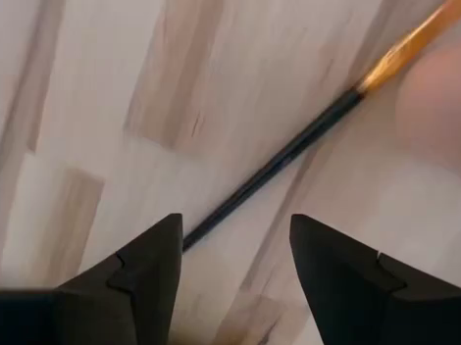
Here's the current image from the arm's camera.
1. If the arm reached for the image centre instead of the dark stick @ (349,99), which way would it need to shift to reach the dark stick @ (349,99), right or left?
Right.
2. If this photo were cropped to just its left half, would most of the thin dark-handled paintbrush @ (404,51) survive the crop?
No.
3. If the thin dark-handled paintbrush @ (404,51) swapped spots with whatever lies at the centre of the frame, would the centre item head left or right?
Right.
4. Does the dark stick @ (349,99) come before or after the image centre in a right-to-left scan?
Before.
